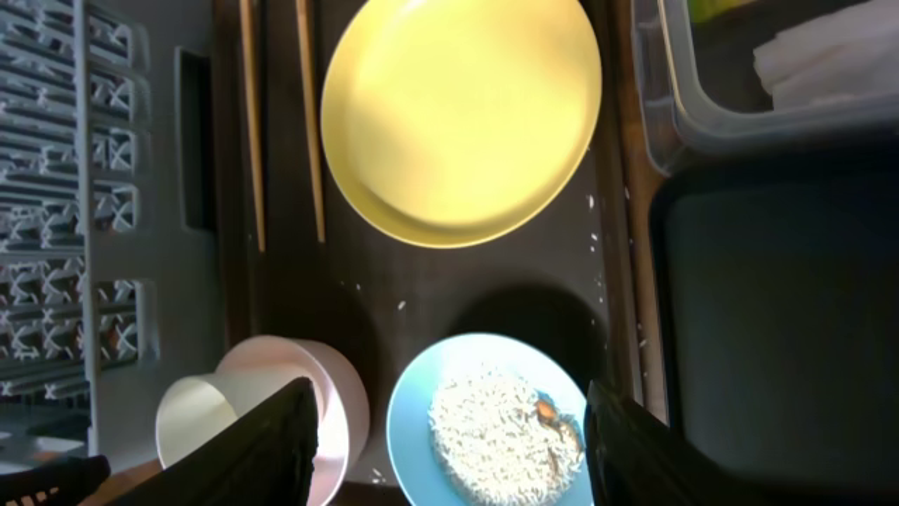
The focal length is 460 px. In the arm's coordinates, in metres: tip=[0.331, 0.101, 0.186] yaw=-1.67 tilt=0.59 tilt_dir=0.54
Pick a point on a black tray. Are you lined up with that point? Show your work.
Black tray: pixel (776, 226)
Where the gripper would land: (566, 320)
Error right in the image: about 0.107 m
Error up in the image: about 0.053 m
Image right, in the arm's axes = (cos(yaw), sin(yaw)) = (cos(-1.67), sin(-1.67)) = (-0.099, -0.995)
Image up, in the arm's axes = (-sin(yaw), cos(yaw)) = (0.995, -0.099)
Move = error right * image right + error up * image up = 0.107 * (-0.099, -0.995) + 0.053 * (0.995, -0.099) = (0.042, -0.112) m
New position = tip + move = (0.331, 0.101) + (0.042, -0.112) = (0.373, -0.011) m
Distance to move = sqrt(0.042^2 + (-0.112)^2) = 0.120 m
Lined up (within 0.02 m)? 0.120 >= 0.02, so no
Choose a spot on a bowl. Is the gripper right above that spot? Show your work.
Bowl: pixel (469, 350)
Where the gripper would land: (566, 320)
Error right in the image: about -0.057 m
Error up in the image: about -0.021 m
Image right, in the arm's axes = (cos(yaw), sin(yaw)) = (cos(-1.67), sin(-1.67)) = (-0.099, -0.995)
Image up, in the arm's axes = (-sin(yaw), cos(yaw)) = (0.995, -0.099)
Move = error right * image right + error up * image up = -0.057 * (-0.099, -0.995) + (-0.021) * (0.995, -0.099) = (-0.015, 0.059) m
New position = tip + move = (0.331, 0.101) + (-0.015, 0.059) = (0.316, 0.160) m
Distance to move = sqrt((-0.015)^2 + 0.059^2) = 0.061 m
Lined up (within 0.02 m)? 0.061 >= 0.02, so no
